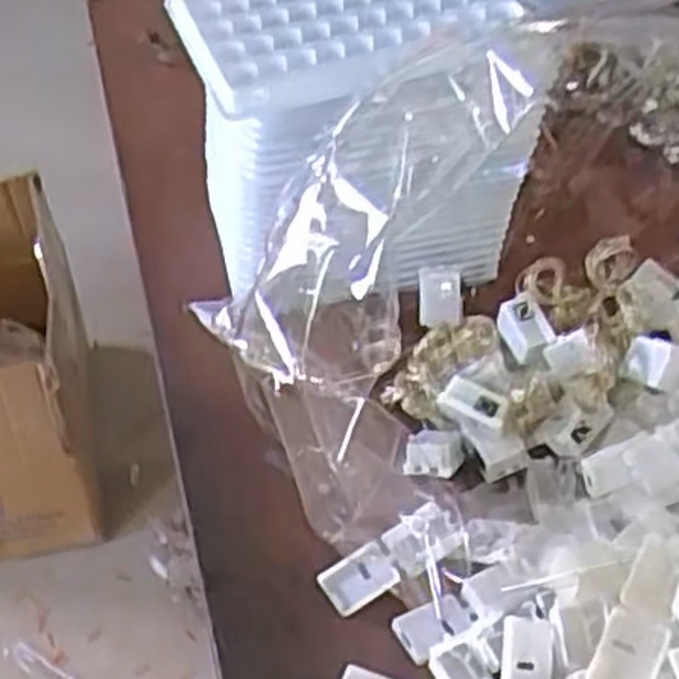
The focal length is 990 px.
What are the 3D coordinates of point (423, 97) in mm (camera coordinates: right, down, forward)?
(31, -91, 395)

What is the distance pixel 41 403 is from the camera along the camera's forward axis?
1.021 m

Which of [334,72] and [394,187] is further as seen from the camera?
[394,187]

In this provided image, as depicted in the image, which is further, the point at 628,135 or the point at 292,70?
the point at 628,135

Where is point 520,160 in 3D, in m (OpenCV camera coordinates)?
(0.077, -0.076, 0.450)

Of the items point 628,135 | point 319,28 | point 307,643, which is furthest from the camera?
point 628,135

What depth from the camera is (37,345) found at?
1249 mm

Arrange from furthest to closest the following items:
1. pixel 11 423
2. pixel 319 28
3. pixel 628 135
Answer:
pixel 11 423, pixel 628 135, pixel 319 28

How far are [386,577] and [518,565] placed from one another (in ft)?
0.161

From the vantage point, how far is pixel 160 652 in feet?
3.611

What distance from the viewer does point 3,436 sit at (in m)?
1.046

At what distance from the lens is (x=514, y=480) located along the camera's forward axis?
40.4 centimetres

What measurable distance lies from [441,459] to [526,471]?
3.6 cm

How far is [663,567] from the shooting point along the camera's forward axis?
33.5cm

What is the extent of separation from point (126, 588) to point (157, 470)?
174 mm

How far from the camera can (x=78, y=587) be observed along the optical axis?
3.812 ft

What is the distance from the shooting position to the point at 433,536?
38.0 cm

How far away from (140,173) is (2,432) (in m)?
0.564

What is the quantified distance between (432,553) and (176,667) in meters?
0.796

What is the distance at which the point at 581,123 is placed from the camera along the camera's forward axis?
1.974ft

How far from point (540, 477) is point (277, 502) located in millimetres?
107

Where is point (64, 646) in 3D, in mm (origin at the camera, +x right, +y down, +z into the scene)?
(-322, 359, 1109)

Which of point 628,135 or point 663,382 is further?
point 628,135
